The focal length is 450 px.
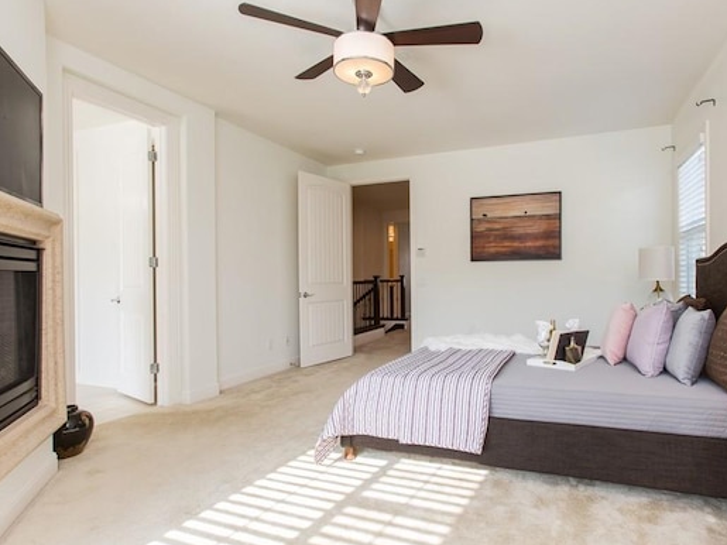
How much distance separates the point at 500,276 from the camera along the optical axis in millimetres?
5133

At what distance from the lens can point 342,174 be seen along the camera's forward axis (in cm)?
612

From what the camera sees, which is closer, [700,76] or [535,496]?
[535,496]

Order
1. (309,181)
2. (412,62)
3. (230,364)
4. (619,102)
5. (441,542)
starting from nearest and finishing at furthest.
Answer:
(441,542) < (412,62) < (619,102) < (230,364) < (309,181)

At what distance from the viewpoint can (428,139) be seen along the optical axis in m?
4.89

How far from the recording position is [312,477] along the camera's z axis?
2478 millimetres

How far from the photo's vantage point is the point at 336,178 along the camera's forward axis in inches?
242

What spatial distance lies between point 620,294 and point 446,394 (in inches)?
124

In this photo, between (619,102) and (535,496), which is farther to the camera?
(619,102)

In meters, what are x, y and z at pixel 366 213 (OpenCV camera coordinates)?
(0.08, -1.29, 9.74)

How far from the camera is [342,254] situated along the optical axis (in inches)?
230

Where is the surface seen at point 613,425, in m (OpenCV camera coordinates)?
(1.24, 0.76, 2.14)

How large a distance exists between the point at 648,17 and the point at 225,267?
388cm

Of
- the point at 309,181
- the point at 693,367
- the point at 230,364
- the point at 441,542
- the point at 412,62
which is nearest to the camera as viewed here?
the point at 441,542

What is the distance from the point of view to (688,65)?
3010 mm

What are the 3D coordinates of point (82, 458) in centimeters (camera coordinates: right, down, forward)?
(-169, 112, 285)

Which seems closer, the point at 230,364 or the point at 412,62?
the point at 412,62

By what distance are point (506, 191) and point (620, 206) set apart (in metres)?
1.22

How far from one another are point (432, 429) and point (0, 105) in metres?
2.53

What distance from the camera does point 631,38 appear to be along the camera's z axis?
268cm

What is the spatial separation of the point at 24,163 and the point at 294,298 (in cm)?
342

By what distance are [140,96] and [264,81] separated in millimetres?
951

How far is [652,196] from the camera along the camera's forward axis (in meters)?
4.40
